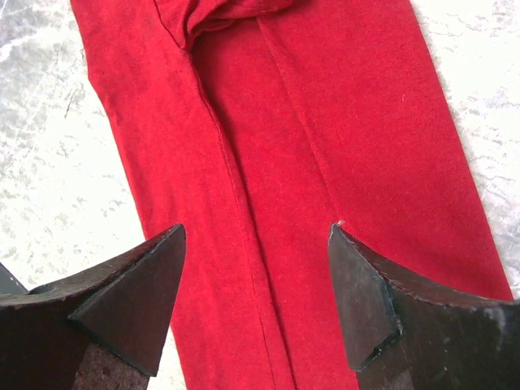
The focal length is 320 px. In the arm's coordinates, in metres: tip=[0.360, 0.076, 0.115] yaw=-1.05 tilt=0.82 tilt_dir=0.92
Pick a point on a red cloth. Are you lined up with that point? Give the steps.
Red cloth: pixel (268, 126)
Where the gripper would land if it went straight down: (312, 200)
Error right in the picture ≈ -0.035 m
Error up in the picture ≈ 0.056 m
Picture right, in the arm's axes = (cos(yaw), sin(yaw)) = (cos(-1.05), sin(-1.05)) = (0.498, -0.867)
Picture up, in the arm's axes = (-sin(yaw), cos(yaw)) = (0.867, 0.498)
Move = error right × picture right + error up × picture up = -0.035 × (0.498, -0.867) + 0.056 × (0.867, 0.498) = (0.031, 0.058) m
New position = tip + move = (0.360, 0.076) + (0.031, 0.058) = (0.391, 0.134) m
Length of the move = √(0.031² + 0.058²) = 0.066 m
Lined up (within 0.02 m)? 0.066 ≥ 0.02, so no
